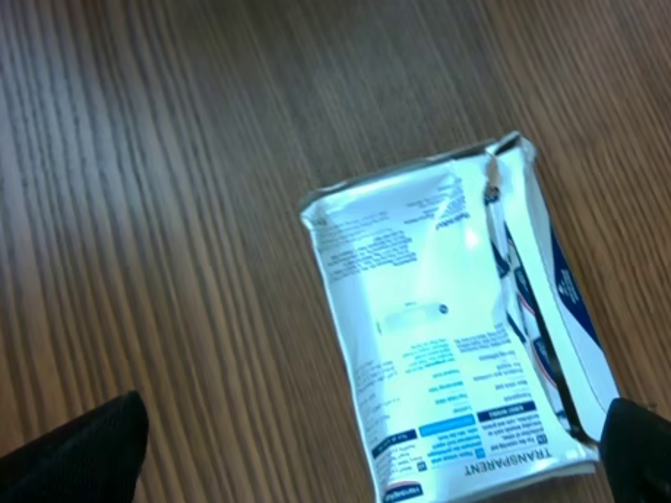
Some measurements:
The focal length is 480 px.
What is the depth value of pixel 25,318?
217mm
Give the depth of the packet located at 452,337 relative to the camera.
155mm
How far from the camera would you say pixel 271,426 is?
194mm
